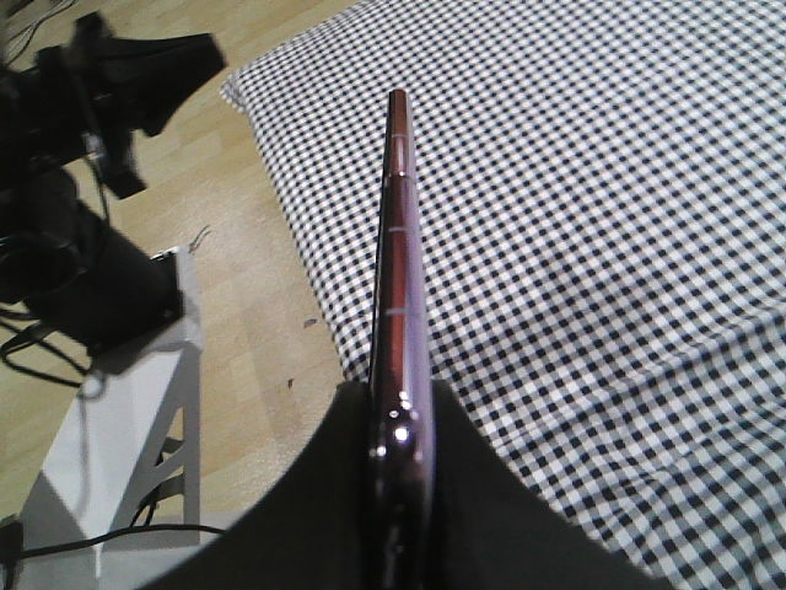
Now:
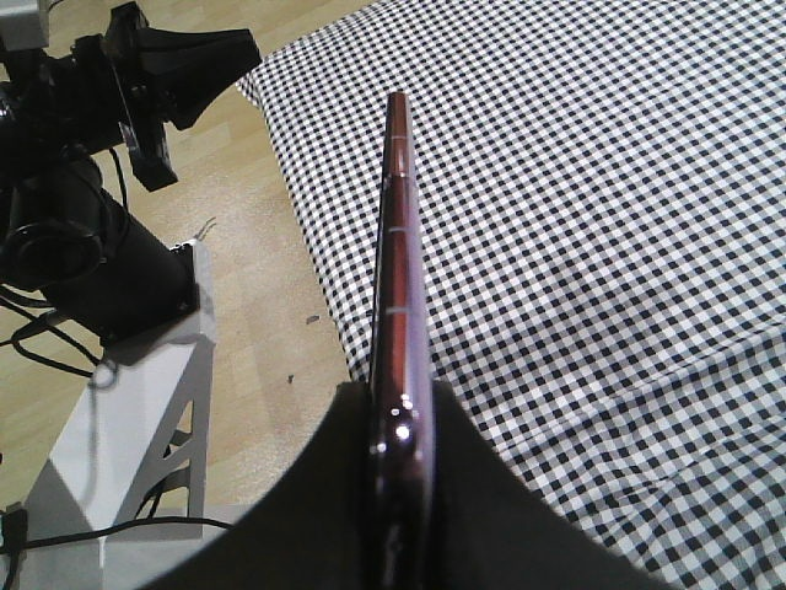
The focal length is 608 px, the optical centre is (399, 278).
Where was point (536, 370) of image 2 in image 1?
[529, 365]
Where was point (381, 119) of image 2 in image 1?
[367, 119]
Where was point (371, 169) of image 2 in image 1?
[359, 169]
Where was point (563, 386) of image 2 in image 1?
[556, 380]
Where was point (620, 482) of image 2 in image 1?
[617, 474]
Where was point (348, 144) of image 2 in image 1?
[334, 146]
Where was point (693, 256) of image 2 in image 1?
[682, 243]
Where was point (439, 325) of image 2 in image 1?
[431, 323]
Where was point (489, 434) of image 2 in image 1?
[484, 431]
